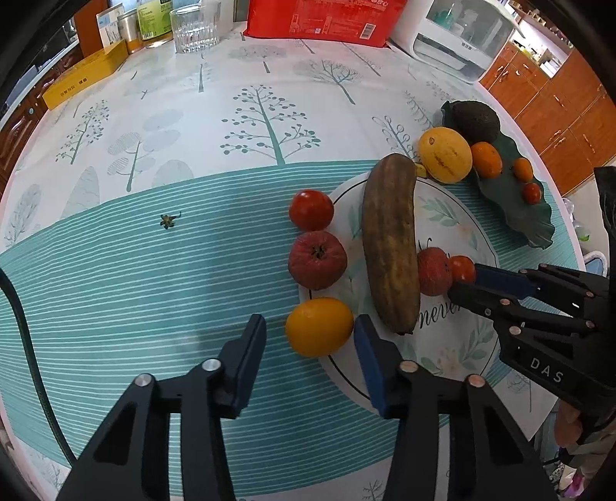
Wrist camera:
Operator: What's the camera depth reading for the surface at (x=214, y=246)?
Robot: 144 mm.
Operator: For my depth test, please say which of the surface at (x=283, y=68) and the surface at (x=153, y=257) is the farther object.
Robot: The surface at (x=283, y=68).
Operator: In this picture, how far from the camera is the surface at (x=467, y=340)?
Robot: 153 mm.
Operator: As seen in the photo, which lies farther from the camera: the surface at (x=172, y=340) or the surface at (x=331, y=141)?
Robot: The surface at (x=331, y=141).
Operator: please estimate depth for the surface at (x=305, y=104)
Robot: 204 mm.
